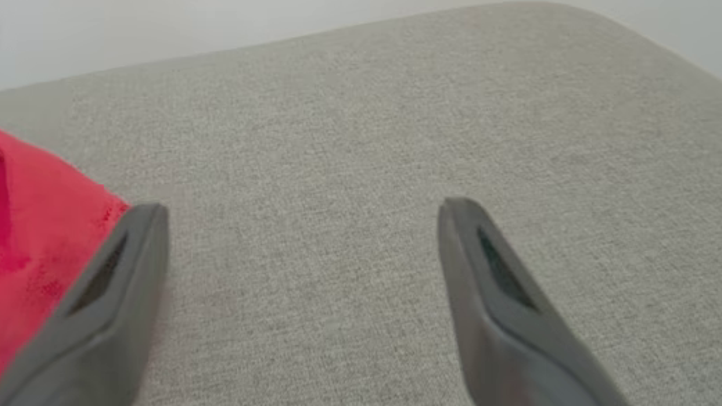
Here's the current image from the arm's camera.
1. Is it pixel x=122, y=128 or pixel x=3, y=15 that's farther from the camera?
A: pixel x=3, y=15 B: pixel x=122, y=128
A
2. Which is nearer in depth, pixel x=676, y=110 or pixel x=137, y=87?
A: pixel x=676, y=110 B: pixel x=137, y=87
A
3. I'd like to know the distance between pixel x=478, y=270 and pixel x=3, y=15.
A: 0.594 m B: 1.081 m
A
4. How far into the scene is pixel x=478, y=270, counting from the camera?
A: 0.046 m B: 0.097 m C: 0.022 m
B
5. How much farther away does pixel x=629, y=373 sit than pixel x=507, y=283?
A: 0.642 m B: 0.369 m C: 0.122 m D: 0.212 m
C
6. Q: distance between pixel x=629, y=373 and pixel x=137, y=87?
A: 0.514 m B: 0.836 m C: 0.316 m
C
